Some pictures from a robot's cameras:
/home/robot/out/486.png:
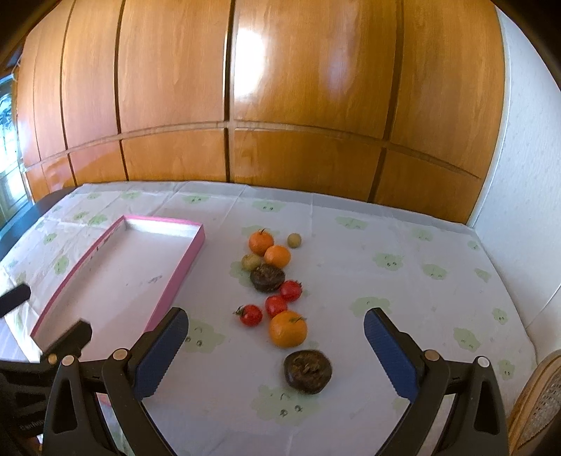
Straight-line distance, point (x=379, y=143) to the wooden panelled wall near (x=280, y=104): 241mm.
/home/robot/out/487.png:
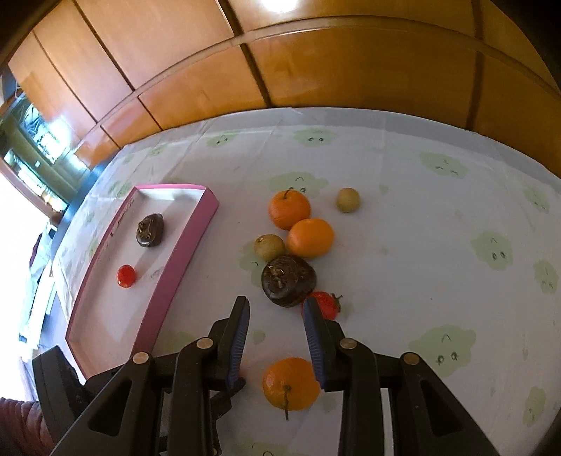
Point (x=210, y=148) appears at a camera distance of 335mm.
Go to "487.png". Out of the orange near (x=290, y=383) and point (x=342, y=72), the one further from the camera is point (x=342, y=72).
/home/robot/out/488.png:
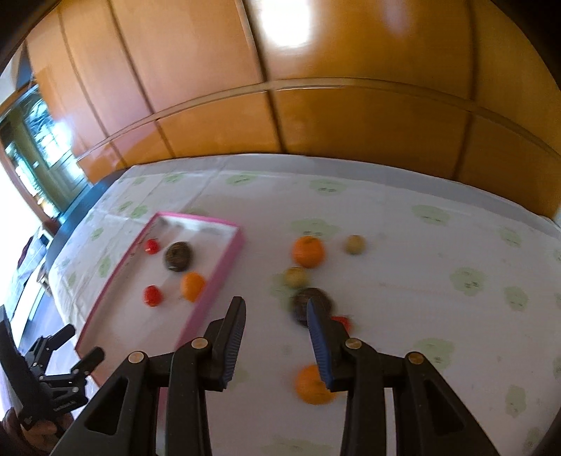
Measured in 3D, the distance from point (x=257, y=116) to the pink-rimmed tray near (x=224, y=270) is 334mm.
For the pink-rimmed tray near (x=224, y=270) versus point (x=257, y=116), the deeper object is point (x=257, y=116).
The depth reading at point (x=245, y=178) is 404mm.
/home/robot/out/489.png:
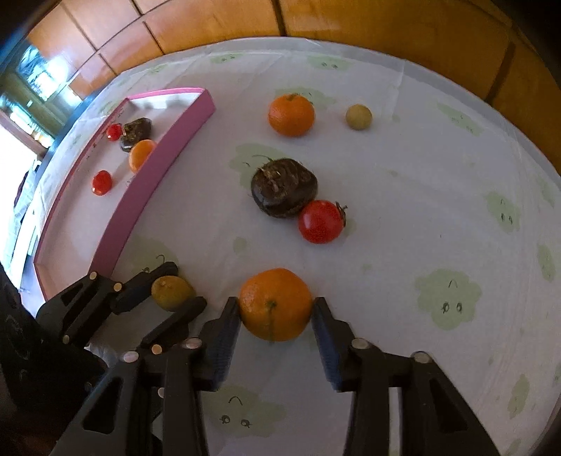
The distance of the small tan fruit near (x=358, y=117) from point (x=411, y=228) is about 103mm.
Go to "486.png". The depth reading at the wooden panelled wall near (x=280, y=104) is 401mm.
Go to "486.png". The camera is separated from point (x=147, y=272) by 278mm.
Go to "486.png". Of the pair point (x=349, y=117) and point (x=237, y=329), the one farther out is point (x=349, y=117).
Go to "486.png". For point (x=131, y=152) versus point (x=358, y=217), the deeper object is point (x=131, y=152).
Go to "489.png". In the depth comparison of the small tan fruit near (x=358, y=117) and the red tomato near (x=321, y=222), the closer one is the red tomato.
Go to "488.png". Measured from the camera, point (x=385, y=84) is 249mm away.
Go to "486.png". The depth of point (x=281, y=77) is 360mm.
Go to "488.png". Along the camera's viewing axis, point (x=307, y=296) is 217mm out.
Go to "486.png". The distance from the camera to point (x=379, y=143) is 416mm.
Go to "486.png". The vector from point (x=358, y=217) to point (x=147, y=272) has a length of 410mm.
